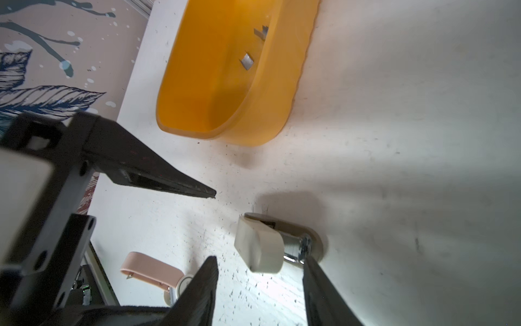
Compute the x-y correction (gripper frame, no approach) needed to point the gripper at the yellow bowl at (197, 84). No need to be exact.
8 cm to the left and 6 cm up

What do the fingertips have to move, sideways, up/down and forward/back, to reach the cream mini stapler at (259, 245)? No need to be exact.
0 cm to the right, 0 cm up and 1 cm forward

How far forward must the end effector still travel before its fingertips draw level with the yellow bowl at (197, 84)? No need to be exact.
approx. 20 cm

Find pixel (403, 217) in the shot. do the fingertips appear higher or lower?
lower

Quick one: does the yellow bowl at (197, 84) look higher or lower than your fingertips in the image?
higher

